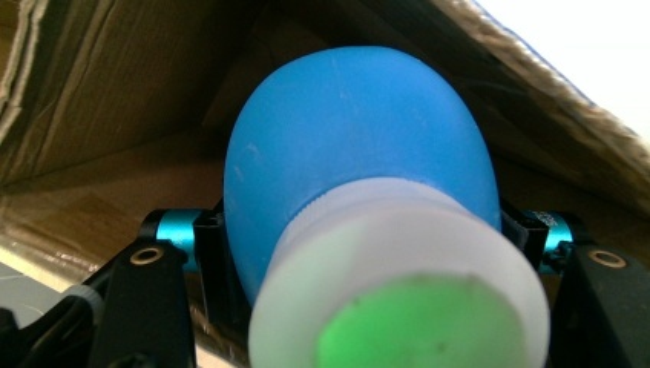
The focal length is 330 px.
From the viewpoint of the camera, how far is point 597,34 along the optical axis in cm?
21.0

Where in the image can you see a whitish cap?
(399, 282)

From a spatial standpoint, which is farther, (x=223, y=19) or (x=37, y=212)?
(x=223, y=19)

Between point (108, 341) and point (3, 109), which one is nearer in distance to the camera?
point (108, 341)

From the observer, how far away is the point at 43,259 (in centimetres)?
8.5

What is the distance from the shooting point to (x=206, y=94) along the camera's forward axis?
7.93 inches

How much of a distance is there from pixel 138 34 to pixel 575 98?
12.8 cm

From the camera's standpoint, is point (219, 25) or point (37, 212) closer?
point (37, 212)

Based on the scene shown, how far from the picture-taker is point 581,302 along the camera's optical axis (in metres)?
0.065

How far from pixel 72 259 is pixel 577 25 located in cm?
28.4

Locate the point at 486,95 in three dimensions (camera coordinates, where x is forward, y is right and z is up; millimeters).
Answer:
(82, 40, 22)

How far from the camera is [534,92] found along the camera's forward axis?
7.5 cm

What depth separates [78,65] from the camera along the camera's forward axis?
0.310 feet

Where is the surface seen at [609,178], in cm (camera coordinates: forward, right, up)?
(9.6, 8.3, 0.2)

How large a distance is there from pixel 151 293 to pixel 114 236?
46 mm

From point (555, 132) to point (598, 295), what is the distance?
0.151 feet

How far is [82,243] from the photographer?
95 millimetres

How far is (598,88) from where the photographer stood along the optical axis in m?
0.218
